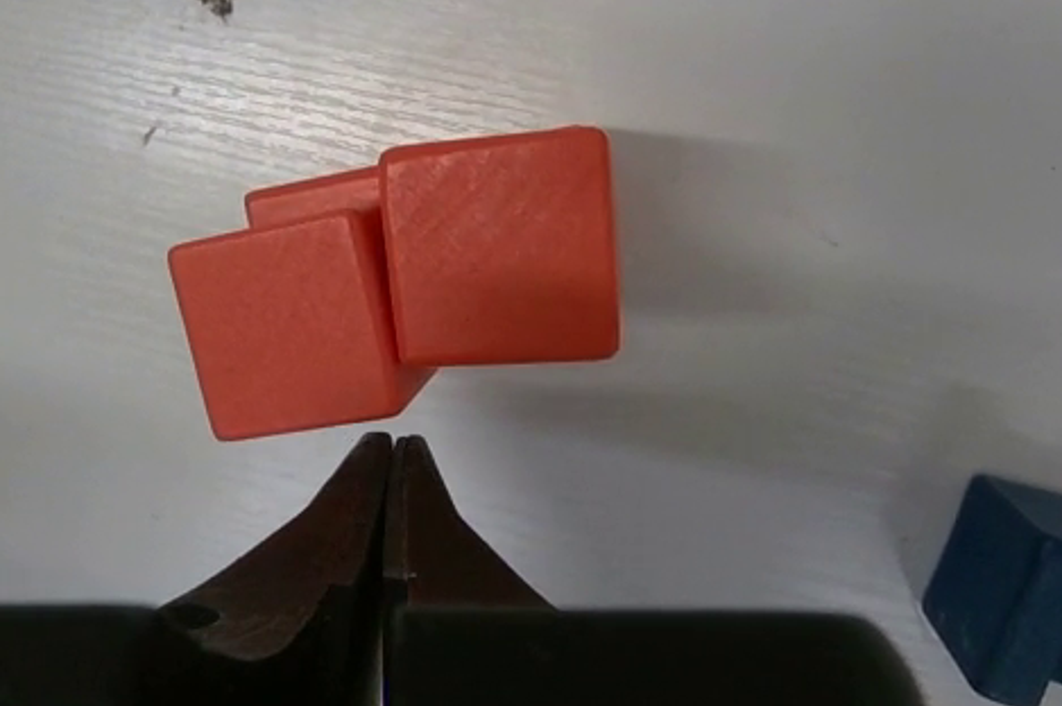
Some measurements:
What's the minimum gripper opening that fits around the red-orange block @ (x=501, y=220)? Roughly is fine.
3 cm
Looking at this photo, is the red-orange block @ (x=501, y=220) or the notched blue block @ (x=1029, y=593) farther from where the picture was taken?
the notched blue block
